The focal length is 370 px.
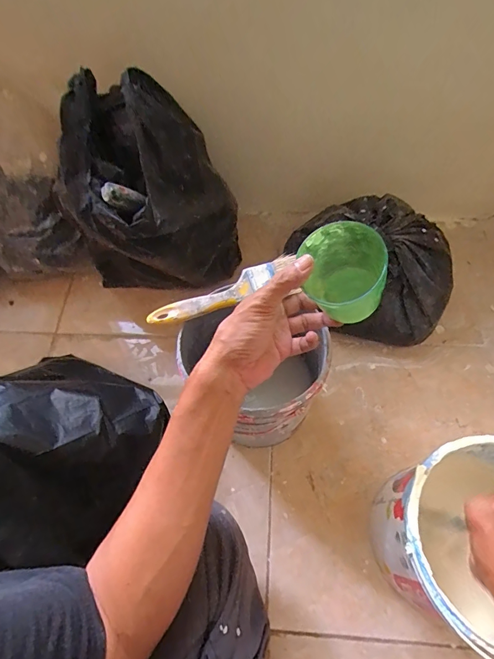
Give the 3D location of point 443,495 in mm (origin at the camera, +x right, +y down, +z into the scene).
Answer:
(218, 184, 414)

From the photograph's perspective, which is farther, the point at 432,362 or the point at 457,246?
the point at 457,246

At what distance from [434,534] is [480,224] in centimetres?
58.3

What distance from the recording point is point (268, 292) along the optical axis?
0.323 metres

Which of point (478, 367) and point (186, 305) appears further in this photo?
point (478, 367)

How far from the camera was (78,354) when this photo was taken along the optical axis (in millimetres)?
653

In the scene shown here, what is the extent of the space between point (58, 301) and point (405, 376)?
621 mm

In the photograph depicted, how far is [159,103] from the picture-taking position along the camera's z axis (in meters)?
0.470

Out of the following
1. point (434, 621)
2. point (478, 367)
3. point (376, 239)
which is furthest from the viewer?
point (478, 367)

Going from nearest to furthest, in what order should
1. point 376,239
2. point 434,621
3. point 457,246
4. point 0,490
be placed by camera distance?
point 376,239, point 0,490, point 434,621, point 457,246

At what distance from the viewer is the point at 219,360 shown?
332mm

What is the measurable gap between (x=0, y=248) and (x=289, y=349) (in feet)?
1.818

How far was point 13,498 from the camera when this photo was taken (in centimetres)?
39.3

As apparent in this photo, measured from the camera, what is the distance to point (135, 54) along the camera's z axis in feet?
1.970

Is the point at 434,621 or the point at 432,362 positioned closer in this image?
the point at 434,621

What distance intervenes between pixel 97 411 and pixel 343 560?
1.222 ft

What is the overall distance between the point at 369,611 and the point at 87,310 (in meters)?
0.620

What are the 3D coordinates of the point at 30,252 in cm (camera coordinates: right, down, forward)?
(-37.5, -13.4, 64.8)

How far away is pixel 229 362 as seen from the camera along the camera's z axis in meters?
0.331

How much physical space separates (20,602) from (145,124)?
0.500 m

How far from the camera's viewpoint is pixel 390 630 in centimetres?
45.4

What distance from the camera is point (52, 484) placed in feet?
1.363

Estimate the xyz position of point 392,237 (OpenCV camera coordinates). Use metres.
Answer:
(0.214, -0.134, 0.548)
